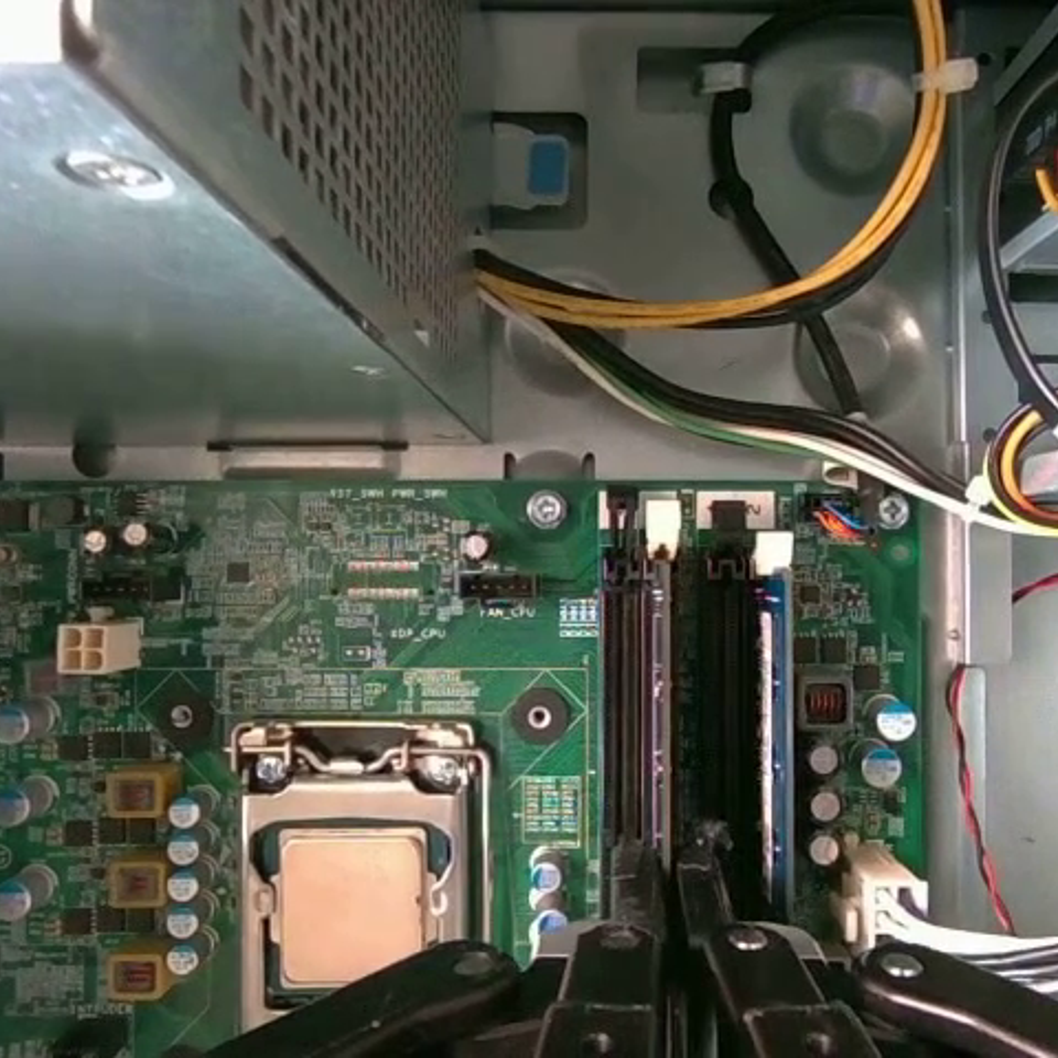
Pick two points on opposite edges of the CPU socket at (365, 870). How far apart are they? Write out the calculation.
Physical size: about 5.0 cm
Edge pixels: (241, 876), (488, 866)
Size in pixels = sqrt((488 - 241)^2 + (876 - 866)^2) = 247 px
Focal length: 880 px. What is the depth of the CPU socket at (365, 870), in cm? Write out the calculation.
Distance from the camera = focal length * physical size / size in pixels = 880 * 5.0 / 247 = 17.8 cm
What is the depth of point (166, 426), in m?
0.169
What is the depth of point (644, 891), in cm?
12.5
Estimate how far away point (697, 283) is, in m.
0.194
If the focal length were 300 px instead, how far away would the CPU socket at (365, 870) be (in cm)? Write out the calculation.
Distance from the camera = focal length * physical size / size in pixels = 300 * 5.0 / 247 = 6.1 cm
